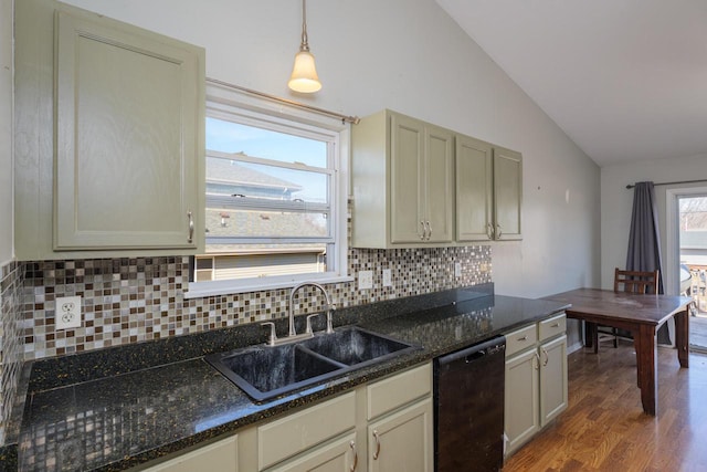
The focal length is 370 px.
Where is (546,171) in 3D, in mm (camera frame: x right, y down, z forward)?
(2030, -675, 3928)

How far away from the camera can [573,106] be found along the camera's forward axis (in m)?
3.72

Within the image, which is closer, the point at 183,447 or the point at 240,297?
the point at 183,447

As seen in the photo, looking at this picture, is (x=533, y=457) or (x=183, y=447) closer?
(x=183, y=447)

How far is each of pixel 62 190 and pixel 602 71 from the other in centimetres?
377

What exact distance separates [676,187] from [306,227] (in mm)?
4719

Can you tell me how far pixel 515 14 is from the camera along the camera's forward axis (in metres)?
2.76

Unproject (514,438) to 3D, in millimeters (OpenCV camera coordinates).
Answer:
(951, 1196, 2207)

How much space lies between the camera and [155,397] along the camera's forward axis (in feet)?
4.00

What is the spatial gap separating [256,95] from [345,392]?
4.65 ft

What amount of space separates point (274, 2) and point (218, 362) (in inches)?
68.8

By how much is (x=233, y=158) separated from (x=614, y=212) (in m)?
5.04

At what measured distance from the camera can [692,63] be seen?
2.84 meters

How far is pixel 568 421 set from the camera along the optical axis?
2.77 m

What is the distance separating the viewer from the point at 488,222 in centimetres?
255

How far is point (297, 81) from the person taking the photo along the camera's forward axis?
1.81 metres

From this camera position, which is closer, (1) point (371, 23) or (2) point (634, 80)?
(1) point (371, 23)

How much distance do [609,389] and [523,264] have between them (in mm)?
1301

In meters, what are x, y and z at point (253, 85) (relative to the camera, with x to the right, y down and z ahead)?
(-0.49, -0.74, 1.83)

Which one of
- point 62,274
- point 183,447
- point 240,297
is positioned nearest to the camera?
point 183,447

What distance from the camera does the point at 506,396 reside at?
2.13 m

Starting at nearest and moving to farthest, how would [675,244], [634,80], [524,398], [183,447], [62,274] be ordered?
[183,447] < [62,274] < [524,398] < [634,80] < [675,244]

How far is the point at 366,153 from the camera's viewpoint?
82.1 inches
